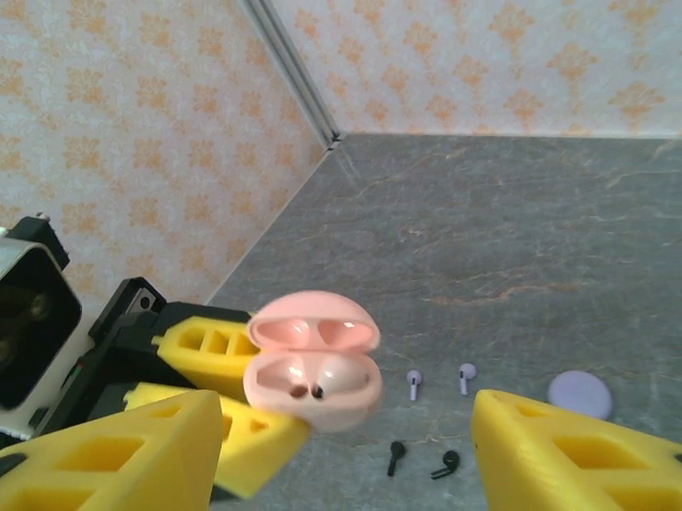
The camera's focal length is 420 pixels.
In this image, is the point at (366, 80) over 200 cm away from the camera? no
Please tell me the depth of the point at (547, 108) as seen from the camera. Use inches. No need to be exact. 24 in
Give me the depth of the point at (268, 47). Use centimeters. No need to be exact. 79 cm
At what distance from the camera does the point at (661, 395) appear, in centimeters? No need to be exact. 35 cm
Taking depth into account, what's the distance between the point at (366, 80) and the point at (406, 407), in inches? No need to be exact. 23 in
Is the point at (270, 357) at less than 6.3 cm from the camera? no
